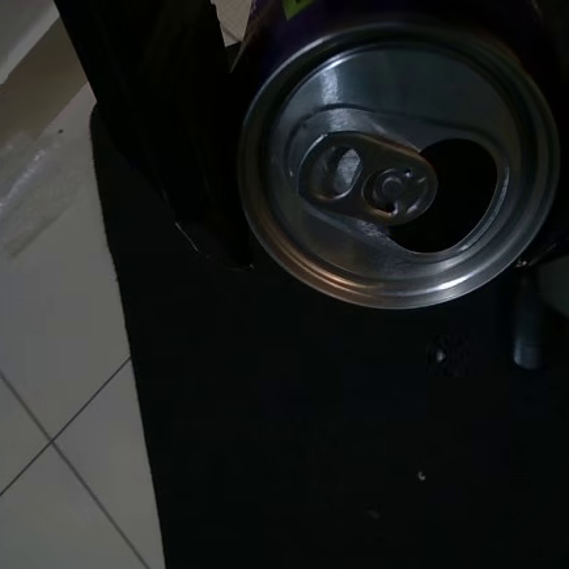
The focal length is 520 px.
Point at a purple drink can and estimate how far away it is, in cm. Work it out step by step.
Pixel: (396, 157)
Edges: (240, 154), (557, 154)
Apparent size = 557 - 240 = 317 px
True size ≈ 5.0 cm
Depth = focal length * true size / apparent size = 520 * 5.0 / 317 = 8.2 cm
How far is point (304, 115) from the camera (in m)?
0.08
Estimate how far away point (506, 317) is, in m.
0.59
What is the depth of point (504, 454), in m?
0.58
